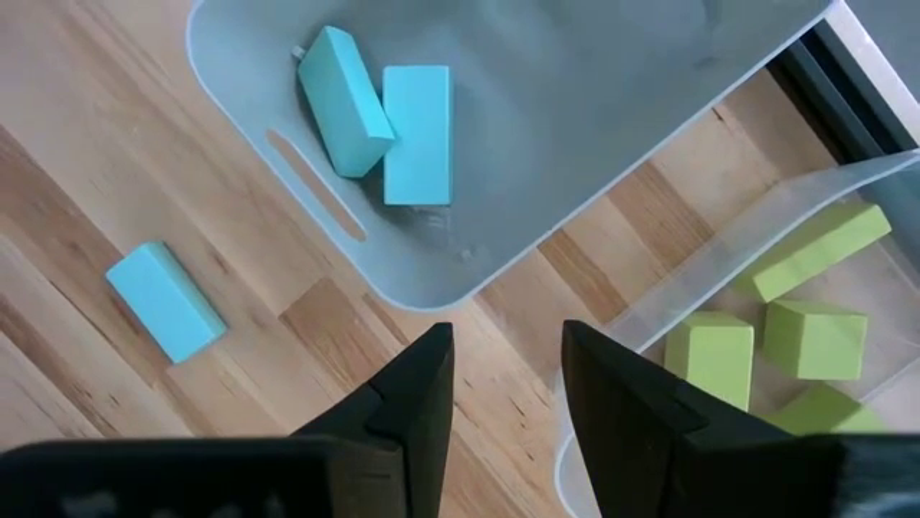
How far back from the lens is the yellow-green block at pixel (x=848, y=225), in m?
Approximately 0.203 metres.

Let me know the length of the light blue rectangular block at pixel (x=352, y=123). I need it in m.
close to 0.064 metres

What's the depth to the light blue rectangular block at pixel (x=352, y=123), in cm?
Roughly 19.9 centimetres.

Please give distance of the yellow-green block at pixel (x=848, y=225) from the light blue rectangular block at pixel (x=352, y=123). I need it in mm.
Straight line: 221 millimetres.

